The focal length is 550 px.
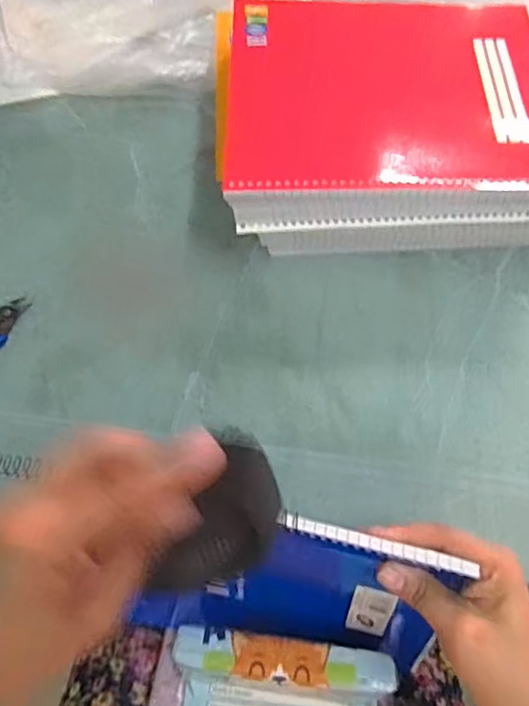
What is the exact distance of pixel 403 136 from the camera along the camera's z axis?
399mm

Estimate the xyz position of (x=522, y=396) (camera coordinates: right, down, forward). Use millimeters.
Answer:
(193, 31, 407)

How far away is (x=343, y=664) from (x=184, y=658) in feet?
0.34

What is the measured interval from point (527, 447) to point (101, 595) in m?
0.30

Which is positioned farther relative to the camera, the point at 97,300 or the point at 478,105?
the point at 97,300

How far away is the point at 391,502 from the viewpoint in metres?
0.39

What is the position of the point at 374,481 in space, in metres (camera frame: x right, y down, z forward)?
(0.077, 0.087, 0.391)

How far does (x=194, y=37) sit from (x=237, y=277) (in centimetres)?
24.5

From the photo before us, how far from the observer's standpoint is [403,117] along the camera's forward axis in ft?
1.32

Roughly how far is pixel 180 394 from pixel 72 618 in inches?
7.76

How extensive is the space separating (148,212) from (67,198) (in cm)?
7.4

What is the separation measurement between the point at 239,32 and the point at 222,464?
357mm

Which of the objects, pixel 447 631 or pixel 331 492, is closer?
pixel 447 631

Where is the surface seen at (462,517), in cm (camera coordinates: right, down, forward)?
(13.3, 10.8, 37.7)

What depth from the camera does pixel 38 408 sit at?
0.42 meters

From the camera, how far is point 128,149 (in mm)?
515

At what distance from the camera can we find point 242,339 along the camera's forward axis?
43.1 cm

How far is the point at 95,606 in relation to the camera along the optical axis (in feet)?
0.79

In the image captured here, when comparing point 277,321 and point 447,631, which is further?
point 277,321

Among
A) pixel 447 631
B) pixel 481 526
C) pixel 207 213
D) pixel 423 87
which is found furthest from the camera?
pixel 207 213

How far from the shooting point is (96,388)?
1.378 feet

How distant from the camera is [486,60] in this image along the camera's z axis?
40.7cm

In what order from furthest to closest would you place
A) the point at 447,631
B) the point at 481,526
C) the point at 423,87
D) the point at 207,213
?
the point at 207,213, the point at 423,87, the point at 481,526, the point at 447,631
